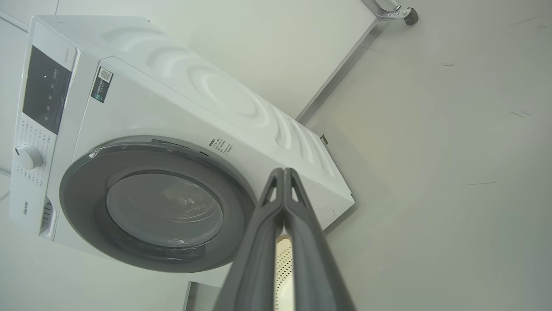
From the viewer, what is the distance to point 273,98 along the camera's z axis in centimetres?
105.1

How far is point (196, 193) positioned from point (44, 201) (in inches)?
14.97

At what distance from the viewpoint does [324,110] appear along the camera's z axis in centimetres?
103.2

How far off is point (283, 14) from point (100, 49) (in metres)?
0.736

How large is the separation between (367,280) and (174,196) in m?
0.544

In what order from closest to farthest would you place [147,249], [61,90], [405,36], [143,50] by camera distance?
[61,90] → [143,50] → [147,249] → [405,36]

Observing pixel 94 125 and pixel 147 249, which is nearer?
pixel 94 125

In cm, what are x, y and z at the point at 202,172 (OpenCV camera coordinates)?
(-16.6, 0.3, 47.2)

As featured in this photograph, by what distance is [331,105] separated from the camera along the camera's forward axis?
100.7 centimetres

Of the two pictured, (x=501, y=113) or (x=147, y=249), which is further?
(x=147, y=249)

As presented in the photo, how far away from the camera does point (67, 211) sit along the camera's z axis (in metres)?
0.495

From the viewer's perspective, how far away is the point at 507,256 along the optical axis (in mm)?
330

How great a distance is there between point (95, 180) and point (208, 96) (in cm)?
33.5

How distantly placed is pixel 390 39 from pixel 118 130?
1.022m

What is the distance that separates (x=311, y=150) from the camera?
73.1cm

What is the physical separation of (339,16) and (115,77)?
913 millimetres

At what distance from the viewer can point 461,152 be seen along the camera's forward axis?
1.535ft

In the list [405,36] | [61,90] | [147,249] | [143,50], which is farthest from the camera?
[405,36]

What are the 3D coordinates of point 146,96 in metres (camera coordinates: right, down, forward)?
(-0.246, -0.140, 0.397)

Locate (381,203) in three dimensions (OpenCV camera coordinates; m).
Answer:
(0.285, 0.089, 0.571)

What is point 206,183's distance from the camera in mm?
497

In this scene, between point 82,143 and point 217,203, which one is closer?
point 82,143

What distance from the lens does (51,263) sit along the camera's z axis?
93.7 centimetres
